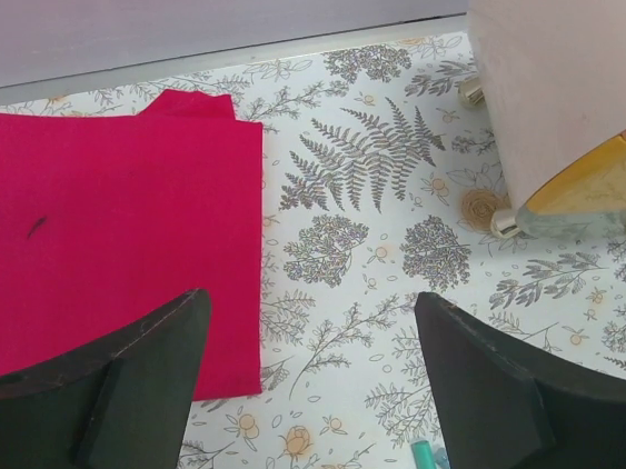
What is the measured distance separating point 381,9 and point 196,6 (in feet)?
0.58

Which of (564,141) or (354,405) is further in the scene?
(354,405)

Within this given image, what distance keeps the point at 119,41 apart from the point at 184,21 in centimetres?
5.8

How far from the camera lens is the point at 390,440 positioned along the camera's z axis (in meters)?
0.31

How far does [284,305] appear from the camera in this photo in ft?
1.10

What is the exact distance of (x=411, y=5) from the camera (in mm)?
429

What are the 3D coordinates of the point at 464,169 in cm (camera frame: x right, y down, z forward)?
(13.2, -5.7, 38.1)

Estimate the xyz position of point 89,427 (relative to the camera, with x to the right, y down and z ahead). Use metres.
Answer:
(-0.038, 0.033, 0.072)

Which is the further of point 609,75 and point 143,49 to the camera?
point 143,49

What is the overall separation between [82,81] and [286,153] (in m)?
0.19

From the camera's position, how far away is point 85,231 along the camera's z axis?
321 millimetres

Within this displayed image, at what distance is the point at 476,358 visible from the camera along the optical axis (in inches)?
3.76

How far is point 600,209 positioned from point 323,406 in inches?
8.95

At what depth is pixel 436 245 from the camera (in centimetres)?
35.8

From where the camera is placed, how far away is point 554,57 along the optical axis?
0.750ft

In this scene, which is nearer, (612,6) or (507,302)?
(612,6)

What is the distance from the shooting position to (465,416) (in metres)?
0.10

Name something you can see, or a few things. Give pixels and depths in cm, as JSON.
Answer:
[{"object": "cabinet", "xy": [569, 78], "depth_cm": 21.9}]
